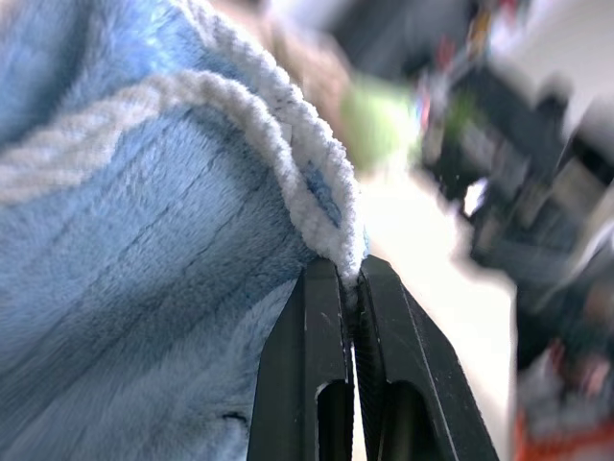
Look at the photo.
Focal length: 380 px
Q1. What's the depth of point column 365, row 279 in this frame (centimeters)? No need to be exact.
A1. 8 cm

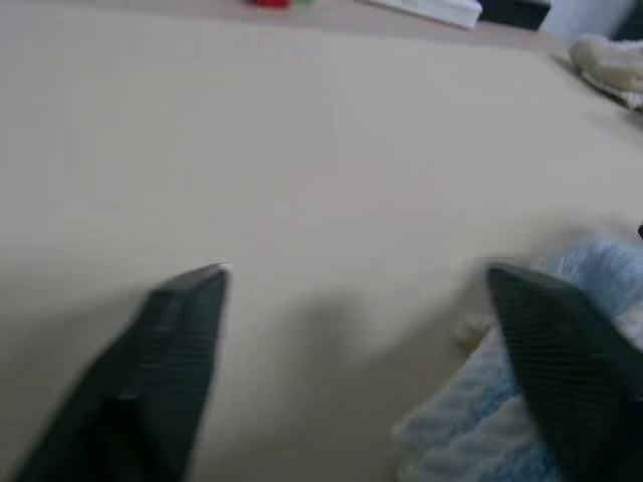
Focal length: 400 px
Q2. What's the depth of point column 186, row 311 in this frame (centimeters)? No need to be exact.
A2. 7 cm

